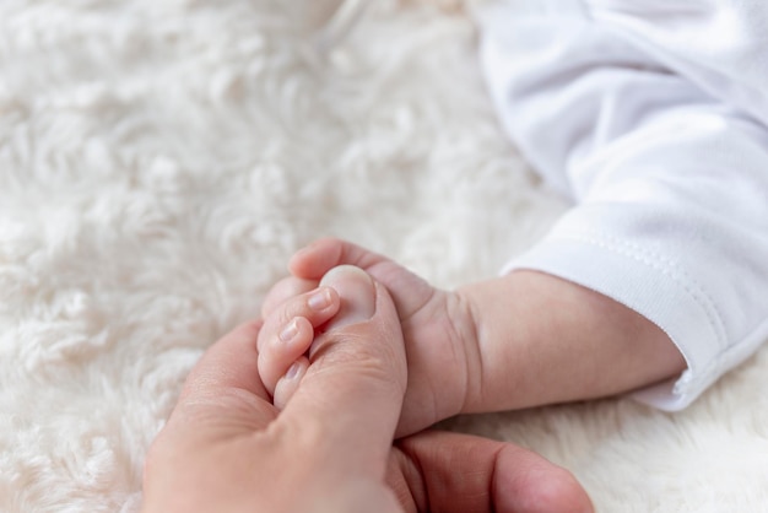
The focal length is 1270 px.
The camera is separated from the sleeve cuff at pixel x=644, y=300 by 12 in.
